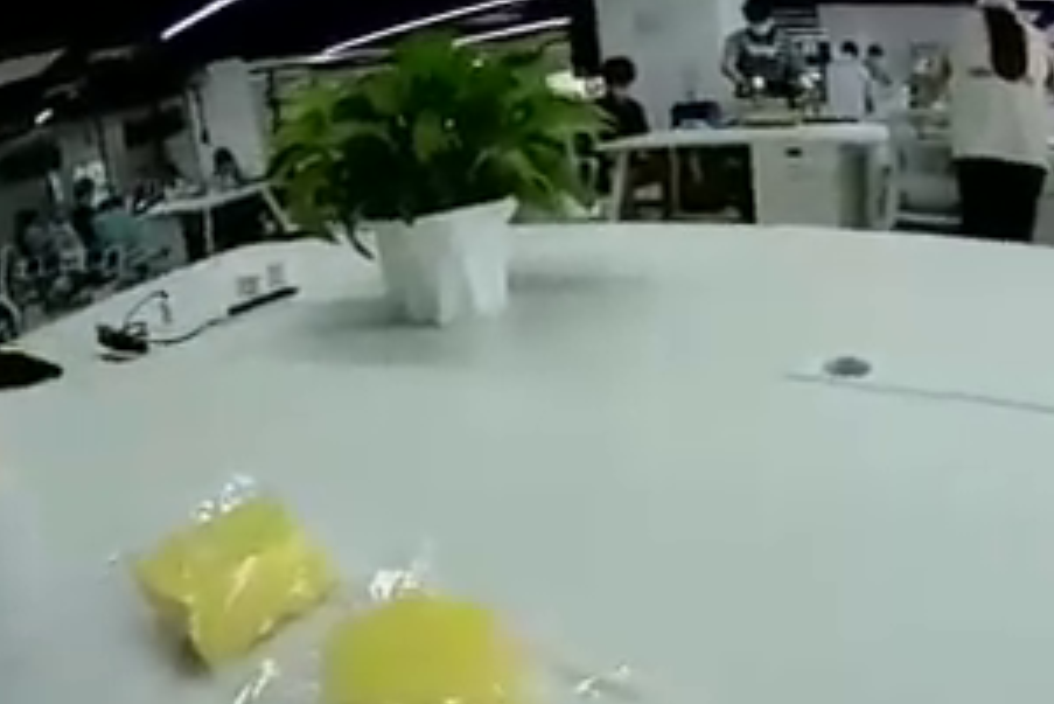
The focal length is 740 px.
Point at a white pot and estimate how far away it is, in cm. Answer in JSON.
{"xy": [442, 260], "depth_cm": 76.9}
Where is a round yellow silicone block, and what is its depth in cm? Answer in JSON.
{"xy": [428, 691], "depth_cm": 26.4}
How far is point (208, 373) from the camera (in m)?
0.791
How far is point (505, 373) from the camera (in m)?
0.648
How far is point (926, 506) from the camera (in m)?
0.384
